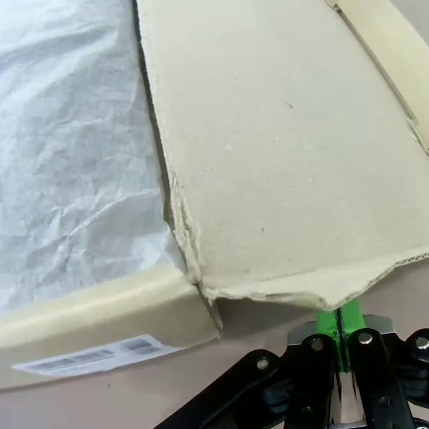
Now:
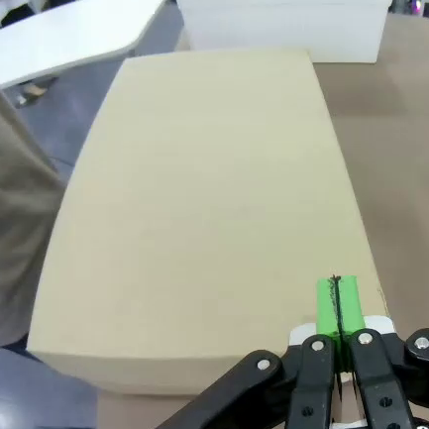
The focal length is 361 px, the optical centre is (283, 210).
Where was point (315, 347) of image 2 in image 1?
on the gripper
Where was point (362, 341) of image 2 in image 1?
on the gripper
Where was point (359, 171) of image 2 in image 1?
hidden
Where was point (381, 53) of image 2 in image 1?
out of view
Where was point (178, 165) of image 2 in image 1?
out of view
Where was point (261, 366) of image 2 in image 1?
on the gripper
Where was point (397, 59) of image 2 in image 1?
out of view
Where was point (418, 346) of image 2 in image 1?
on the gripper
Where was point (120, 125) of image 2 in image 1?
out of view
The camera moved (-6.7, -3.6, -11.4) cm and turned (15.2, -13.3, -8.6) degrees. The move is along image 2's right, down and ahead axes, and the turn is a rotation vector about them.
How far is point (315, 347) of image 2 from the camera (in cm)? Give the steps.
Match in image 1: it moves with the camera, so can't triangulate
Depth by eye ≈ 10.8 cm
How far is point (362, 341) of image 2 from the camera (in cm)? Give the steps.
Match in image 1: it moves with the camera, so can't triangulate
Depth by eye ≈ 10.5 cm
